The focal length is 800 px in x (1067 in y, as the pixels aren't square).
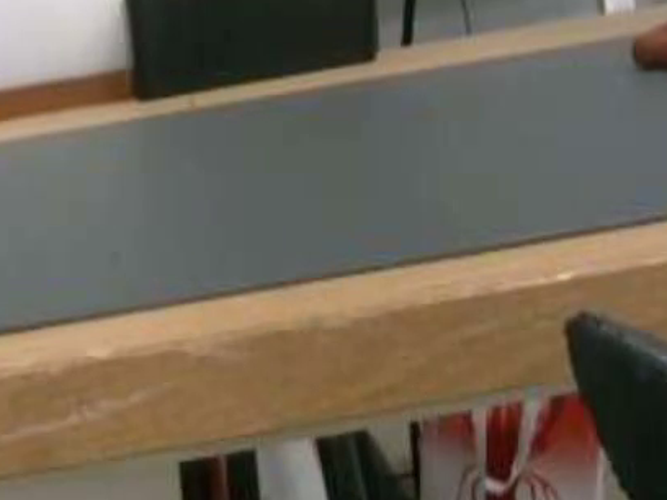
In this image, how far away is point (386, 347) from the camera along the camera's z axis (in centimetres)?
25.0

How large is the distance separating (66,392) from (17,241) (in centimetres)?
13.2

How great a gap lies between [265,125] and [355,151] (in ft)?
0.377

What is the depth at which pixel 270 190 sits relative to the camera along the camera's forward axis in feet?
1.210

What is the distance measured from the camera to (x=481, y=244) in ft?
0.909

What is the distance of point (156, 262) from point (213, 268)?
0.027 meters

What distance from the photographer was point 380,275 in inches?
10.50

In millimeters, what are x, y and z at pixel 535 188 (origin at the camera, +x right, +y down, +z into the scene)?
(74, -17, 326)

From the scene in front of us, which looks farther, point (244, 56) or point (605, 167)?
point (244, 56)

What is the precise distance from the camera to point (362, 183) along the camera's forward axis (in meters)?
0.363

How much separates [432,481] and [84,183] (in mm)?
1161

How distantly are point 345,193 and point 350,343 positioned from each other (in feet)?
0.362

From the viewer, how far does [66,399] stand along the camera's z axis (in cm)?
23.1

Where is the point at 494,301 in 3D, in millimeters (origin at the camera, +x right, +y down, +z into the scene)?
(45, 12, 249)

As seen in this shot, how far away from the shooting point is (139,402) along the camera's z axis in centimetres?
23.7

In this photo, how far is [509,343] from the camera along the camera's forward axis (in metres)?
0.254

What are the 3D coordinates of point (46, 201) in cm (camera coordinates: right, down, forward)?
(-14.8, -1.9, 39.6)

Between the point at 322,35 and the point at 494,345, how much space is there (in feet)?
1.690

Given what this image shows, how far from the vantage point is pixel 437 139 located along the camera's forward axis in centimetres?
41.9
